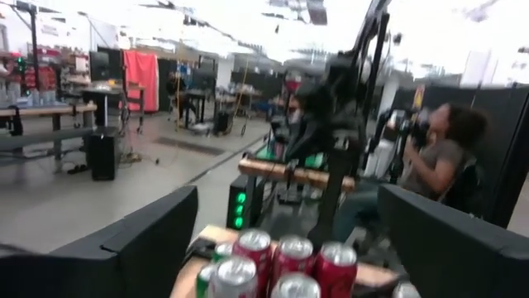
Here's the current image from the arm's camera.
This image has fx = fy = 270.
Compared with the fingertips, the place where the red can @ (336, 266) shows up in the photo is lower.
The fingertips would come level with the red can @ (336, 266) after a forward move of 219 millimetres.
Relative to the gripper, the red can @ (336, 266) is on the right.
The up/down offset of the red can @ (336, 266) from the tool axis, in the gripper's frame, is 241 millimetres down.
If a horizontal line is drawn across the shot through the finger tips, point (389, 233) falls below it.
